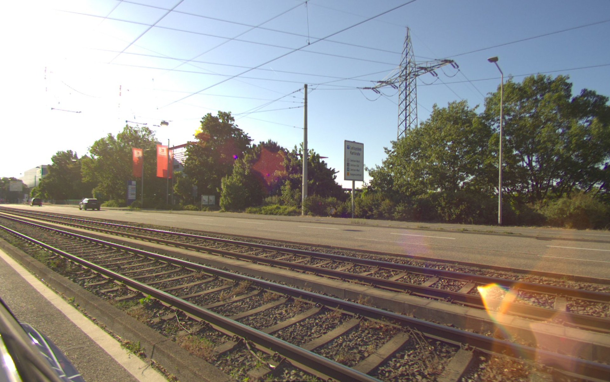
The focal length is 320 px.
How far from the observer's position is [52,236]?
13.9 meters

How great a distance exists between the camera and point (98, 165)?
5307cm

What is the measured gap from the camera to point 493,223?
18.8m

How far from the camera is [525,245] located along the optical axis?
10.8m

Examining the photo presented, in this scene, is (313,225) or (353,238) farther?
(313,225)

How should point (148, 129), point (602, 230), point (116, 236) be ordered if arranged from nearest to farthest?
point (116, 236), point (602, 230), point (148, 129)

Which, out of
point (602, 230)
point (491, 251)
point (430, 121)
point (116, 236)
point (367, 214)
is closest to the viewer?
point (491, 251)

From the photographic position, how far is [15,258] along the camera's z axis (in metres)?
7.74

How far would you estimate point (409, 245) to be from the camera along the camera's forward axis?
10.6m

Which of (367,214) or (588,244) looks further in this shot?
(367,214)

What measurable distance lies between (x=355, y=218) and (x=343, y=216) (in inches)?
86.8

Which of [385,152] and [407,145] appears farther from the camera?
[385,152]

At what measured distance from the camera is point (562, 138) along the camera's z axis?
70.0ft

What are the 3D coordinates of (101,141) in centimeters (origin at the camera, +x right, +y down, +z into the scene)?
(-3601, -851, 5749)

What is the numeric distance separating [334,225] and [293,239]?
7.99 metres

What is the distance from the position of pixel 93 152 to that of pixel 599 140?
64661 millimetres

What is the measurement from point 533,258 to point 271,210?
23.6m

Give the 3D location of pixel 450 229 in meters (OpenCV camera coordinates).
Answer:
(7.88, 1.99, 16.58)

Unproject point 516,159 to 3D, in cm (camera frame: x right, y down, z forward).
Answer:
(1445, -194, 2119)

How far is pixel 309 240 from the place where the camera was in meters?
11.7

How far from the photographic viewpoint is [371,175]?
31.0m

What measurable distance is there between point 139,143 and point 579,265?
6584 cm

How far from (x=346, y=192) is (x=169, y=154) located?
104 ft
